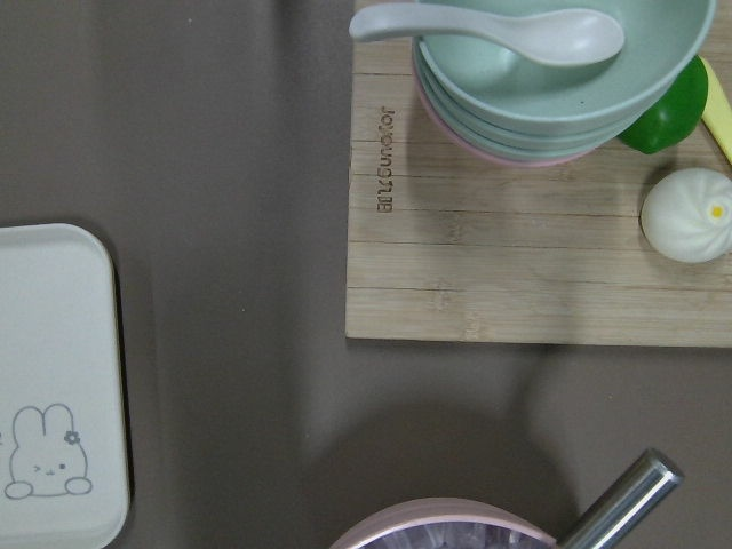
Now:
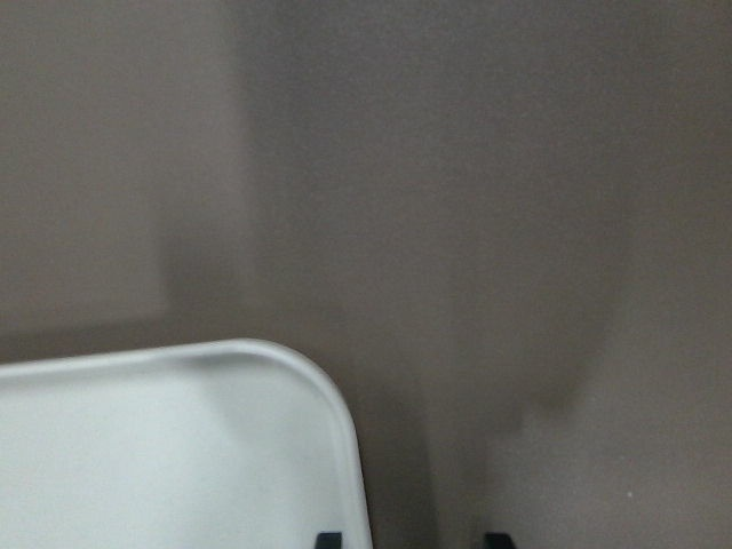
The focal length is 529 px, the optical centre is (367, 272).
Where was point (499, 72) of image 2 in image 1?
[188, 120]
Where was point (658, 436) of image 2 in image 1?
[254, 280]
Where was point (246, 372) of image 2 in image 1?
[67, 245]
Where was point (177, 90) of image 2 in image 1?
[51, 119]
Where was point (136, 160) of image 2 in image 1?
[29, 147]
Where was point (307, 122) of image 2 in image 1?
[106, 135]
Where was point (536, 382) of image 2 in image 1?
[201, 254]
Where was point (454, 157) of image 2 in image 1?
[168, 153]
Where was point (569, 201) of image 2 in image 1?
[215, 174]
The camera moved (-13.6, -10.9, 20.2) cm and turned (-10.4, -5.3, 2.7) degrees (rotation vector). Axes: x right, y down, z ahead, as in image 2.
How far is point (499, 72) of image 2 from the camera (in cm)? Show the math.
Match in image 1: (188, 120)
Lens distortion: small
Without the rotation = (188, 120) rotated by (10.4, 5.3, -2.7) degrees = (221, 23)
Disparity in x = 221 − 499 = -278 px
Pixels from centre = 221 − 367 = -146 px
Depth = (focal length × move right − pixels from centre × move ahead) ÷ disparity = (529 × (-13.6) − (-146) × 20.2) ÷ (-278) = (-7194.4 − (-2949.2)) ÷ (-278) = -4245.2 ÷ (-278) = 15.3 cm
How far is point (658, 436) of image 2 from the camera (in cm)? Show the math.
Match in image 1: (254, 280)
Lens distortion: small
Without the rotation = (254, 280) rotated by (10.4, 5.3, -2.7) degrees = (302, 188)
Disparity in x = 302 − 658 = -356 px
Pixels from centre = 302 − 367 = -65 px
Depth = (focal length × move right − pixels from centre × move ahead) ÷ disparity = (529 × (-13.6) − (-65) × 20.2) ÷ (-356) = (-7194.4 − (-1313)) ÷ (-356) = -5881.4 ÷ (-356) = 16.5 cm
